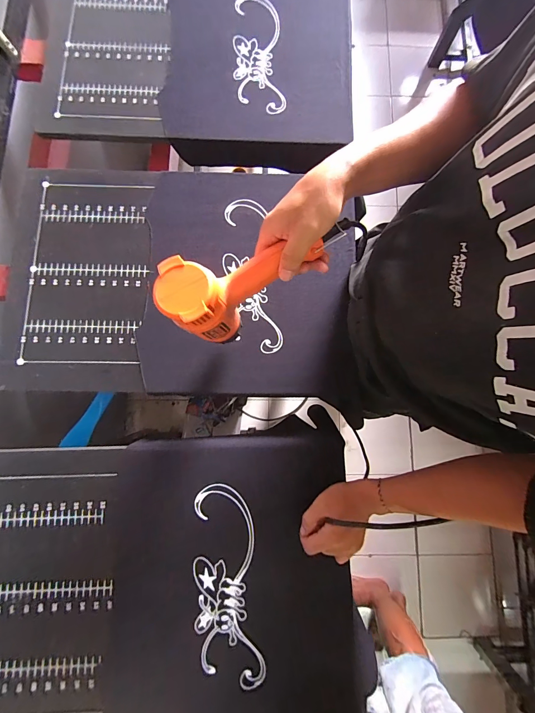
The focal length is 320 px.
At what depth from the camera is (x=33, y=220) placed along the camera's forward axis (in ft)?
1.858

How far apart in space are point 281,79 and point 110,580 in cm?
92.3

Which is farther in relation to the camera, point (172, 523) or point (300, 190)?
point (172, 523)

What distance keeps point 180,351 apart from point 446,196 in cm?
42.9

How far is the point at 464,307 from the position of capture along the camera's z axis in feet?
0.886

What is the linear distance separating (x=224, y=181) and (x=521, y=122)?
471mm

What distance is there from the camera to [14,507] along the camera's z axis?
0.540 meters

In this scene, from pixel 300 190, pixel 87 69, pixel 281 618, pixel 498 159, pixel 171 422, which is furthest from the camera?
pixel 171 422

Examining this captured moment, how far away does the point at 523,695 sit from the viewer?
1223 mm

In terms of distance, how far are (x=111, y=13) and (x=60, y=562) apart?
3.342ft

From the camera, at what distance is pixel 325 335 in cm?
54.5

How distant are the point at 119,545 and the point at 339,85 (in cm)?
90.9

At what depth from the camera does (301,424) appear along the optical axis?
1.941 ft

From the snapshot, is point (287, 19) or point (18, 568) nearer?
point (18, 568)

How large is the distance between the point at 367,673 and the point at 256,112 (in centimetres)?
109.5

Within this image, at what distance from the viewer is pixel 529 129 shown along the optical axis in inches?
7.85

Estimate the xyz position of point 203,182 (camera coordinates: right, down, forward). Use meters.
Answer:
(-0.116, -0.323, 0.561)

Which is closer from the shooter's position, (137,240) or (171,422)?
(137,240)

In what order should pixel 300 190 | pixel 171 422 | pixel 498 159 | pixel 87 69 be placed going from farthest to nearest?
pixel 171 422
pixel 87 69
pixel 300 190
pixel 498 159

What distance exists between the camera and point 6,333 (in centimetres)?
55.6

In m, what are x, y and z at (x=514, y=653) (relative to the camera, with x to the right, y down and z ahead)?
(1.018, 1.199, 1.396)

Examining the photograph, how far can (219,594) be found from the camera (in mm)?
532

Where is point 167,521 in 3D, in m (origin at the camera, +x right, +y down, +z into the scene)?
(-0.153, 0.251, 0.536)
